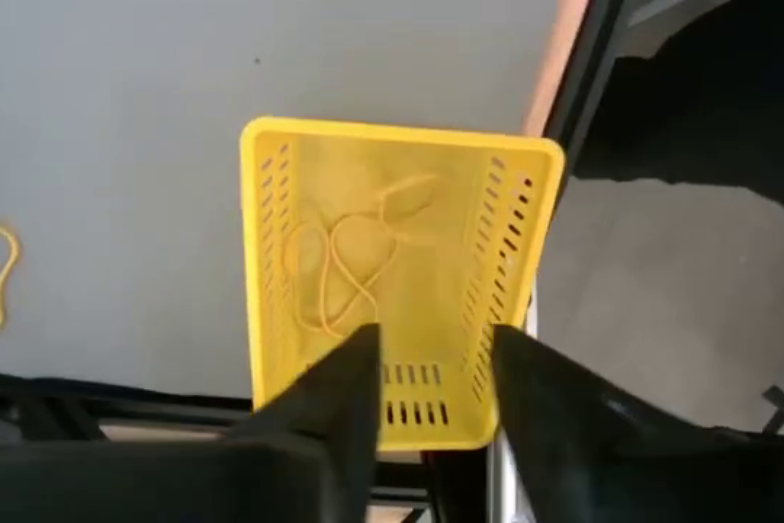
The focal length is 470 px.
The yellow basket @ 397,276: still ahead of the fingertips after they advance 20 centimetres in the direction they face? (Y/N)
N
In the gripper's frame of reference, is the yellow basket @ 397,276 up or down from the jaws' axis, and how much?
3.3 centimetres down
